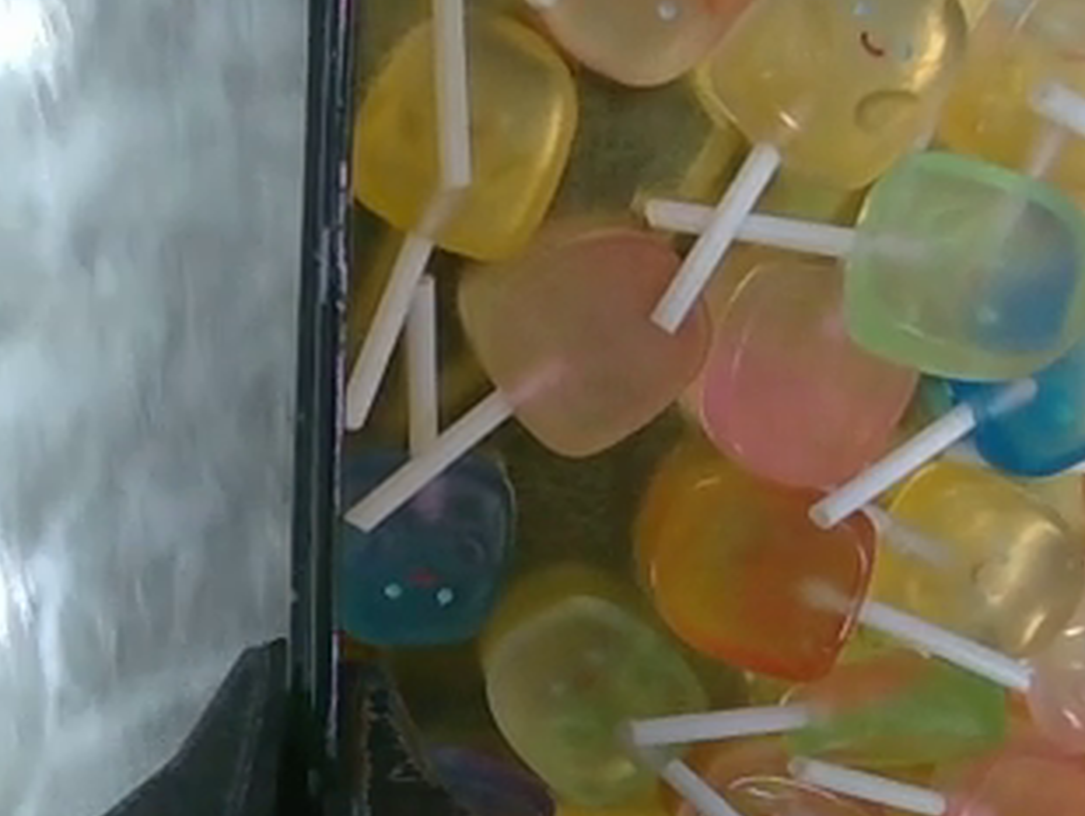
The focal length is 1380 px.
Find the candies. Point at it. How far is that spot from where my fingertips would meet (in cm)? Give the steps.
Where the fingertips would meet: pixel (329, 690), depth ~ 14.9 cm
Candies: pixel (971, 267), depth ~ 14.3 cm
Ahead = object depth - fingertip depth = 14.3 - 14.9 = -0.6 cm
Right of the fingertips ~ 6.7 cm
Down from the fingertips ~ -4.5 cm
Distance = sqrt(ahead**2 + right**2 + down**2) = sqrt((-0.6)**2 + 6.7**2 + (-4.5)**2) = 8.1 cm
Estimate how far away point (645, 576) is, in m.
0.152
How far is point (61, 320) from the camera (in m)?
0.148
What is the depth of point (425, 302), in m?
0.142
